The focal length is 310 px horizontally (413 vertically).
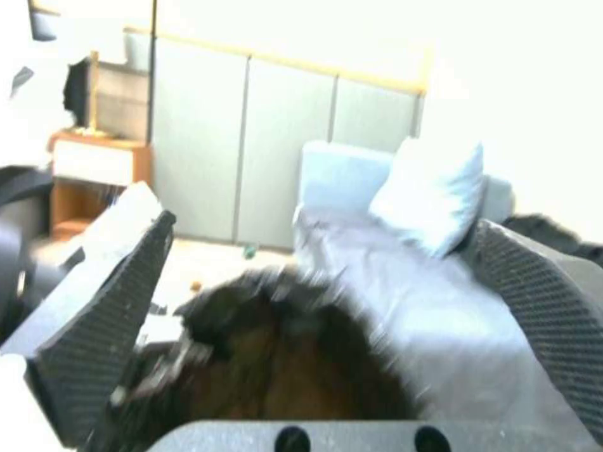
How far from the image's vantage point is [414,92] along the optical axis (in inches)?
68.01

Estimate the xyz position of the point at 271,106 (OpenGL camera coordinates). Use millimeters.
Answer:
(-157, 475, -1657)

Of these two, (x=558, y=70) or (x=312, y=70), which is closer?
(x=558, y=70)

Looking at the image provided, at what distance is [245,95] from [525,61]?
1.261 metres

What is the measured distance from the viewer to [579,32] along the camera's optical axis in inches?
39.44

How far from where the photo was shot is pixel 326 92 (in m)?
1.679

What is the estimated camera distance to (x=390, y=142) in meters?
1.742

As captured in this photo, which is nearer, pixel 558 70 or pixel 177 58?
pixel 558 70

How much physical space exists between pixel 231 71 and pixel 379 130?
834mm

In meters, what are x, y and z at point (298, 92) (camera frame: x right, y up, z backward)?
(-0.016, 0.532, -1.660)

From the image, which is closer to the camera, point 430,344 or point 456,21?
point 430,344

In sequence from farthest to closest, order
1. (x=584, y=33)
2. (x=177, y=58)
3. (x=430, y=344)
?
(x=177, y=58)
(x=584, y=33)
(x=430, y=344)

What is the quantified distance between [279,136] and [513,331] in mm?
1336

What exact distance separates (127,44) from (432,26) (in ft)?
5.388

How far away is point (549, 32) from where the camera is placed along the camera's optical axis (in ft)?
3.635

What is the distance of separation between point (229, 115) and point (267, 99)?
0.712ft

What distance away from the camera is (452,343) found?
532mm

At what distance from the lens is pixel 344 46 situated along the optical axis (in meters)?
1.656

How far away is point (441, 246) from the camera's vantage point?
101.3 cm

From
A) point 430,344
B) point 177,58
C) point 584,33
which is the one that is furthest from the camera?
point 177,58

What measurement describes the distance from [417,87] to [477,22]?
1.148ft

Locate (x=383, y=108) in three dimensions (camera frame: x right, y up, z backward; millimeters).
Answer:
(455, 487, -1719)

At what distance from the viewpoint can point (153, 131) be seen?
1651 millimetres
